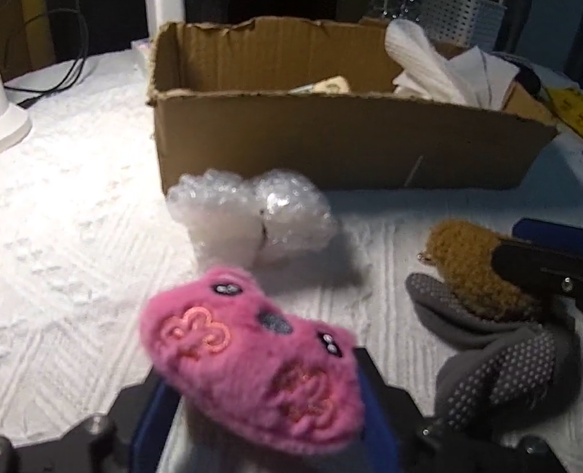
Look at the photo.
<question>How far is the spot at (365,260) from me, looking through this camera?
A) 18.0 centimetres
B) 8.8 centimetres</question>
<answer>A</answer>
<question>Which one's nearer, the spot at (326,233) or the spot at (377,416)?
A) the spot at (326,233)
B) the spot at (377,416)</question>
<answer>B</answer>
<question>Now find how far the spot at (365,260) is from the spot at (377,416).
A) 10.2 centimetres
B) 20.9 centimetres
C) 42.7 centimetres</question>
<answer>A</answer>
